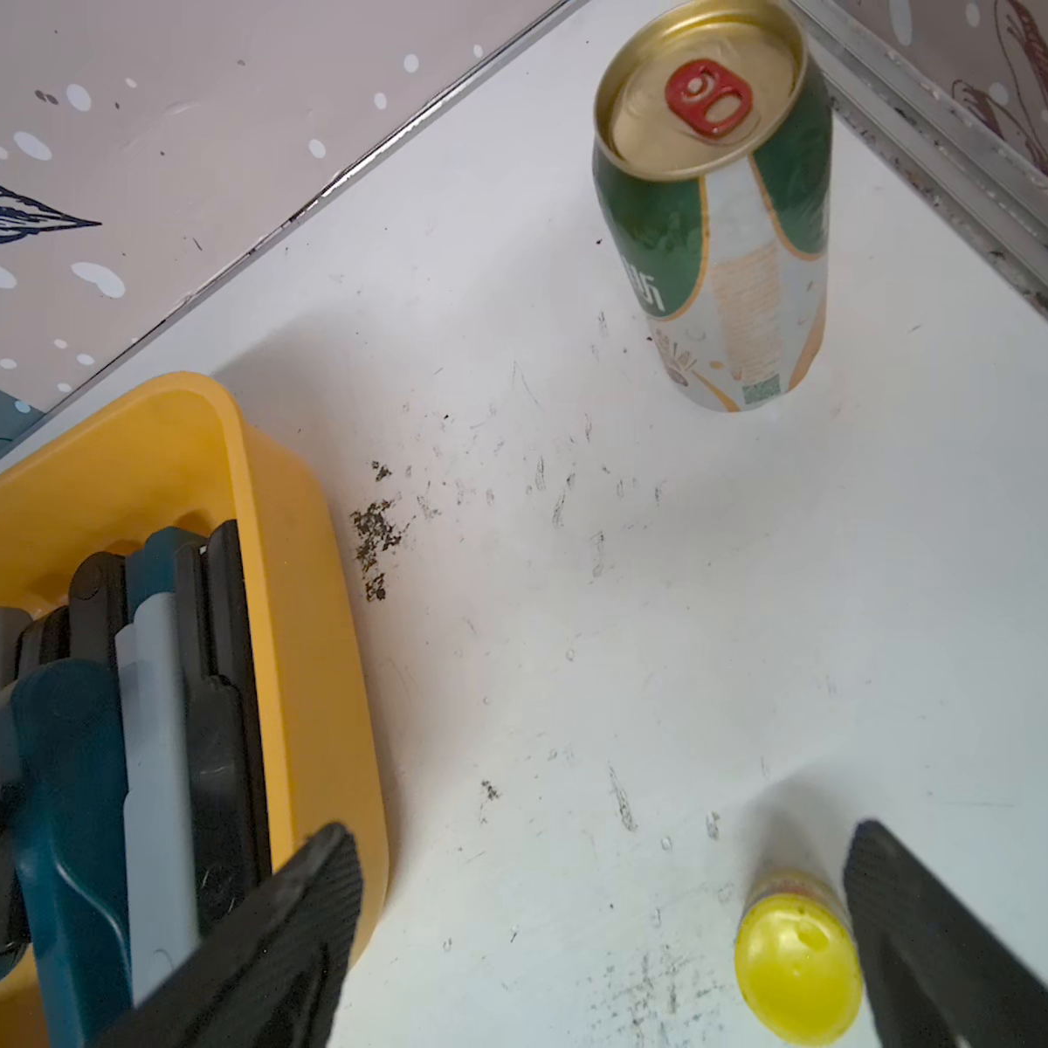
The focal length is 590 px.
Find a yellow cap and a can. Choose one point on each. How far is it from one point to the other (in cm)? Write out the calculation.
Yellow cap: pixel (795, 951), depth ≈ 16.0 cm
Can: pixel (713, 118), depth ≈ 14.5 cm
Gap in the image plane ≈ 20.3 cm
Depth gap = 16.0 - 14.5 = 1.5 cm
Straight-line distance = √(gap in the image plane² + depth gap²) = √(20.3² + 1.5²) = 20.4 cm
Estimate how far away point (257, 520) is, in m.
0.213
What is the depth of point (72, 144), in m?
0.334
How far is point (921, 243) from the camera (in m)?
0.241
